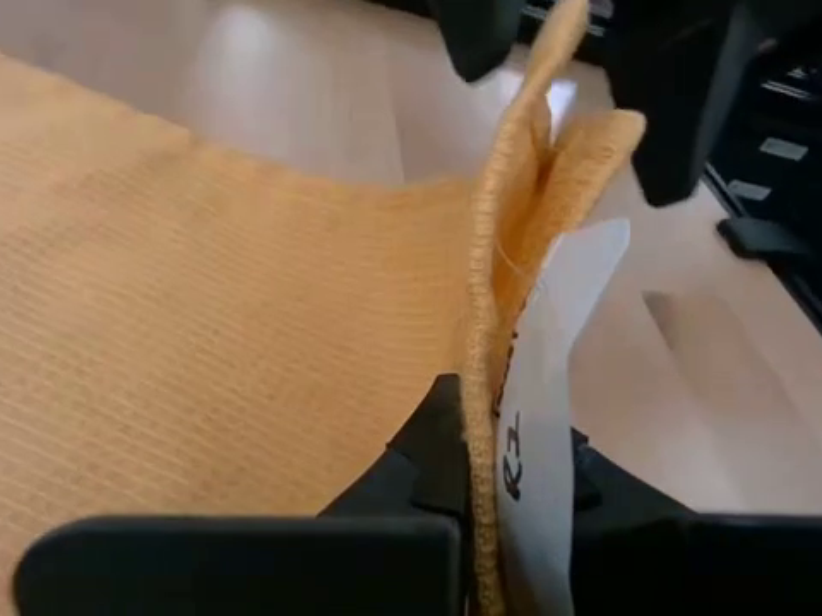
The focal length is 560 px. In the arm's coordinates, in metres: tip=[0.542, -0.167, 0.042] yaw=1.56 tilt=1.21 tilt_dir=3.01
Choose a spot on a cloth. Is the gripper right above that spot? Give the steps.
Cloth: at (168, 317)
Where the gripper would land: (400, 523)
Offset right in the image ≈ -0.073 m
Offset up in the image ≈ 0.050 m
Image right, in the arm's axes = (cos(yaw), sin(yaw)) = (cos(1.56), sin(1.56)) = (0.011, 1.000)
Image up, in the arm's axes = (-sin(yaw), cos(yaw)) = (-1.000, 0.011)
Move = offset right · image right + offset up · image up = -0.073 · (0.011, 1.000) + 0.050 · (-1.000, 0.011) = (-0.051, -0.072) m
Goal = tip + move = (0.542, -0.167) + (-0.051, -0.072) = (0.491, -0.239) m
Length of the move = √((-0.051)² + (-0.072)²) = 0.088 m
Lined up (within 0.02 m)? 0.088 ≥ 0.02, so no
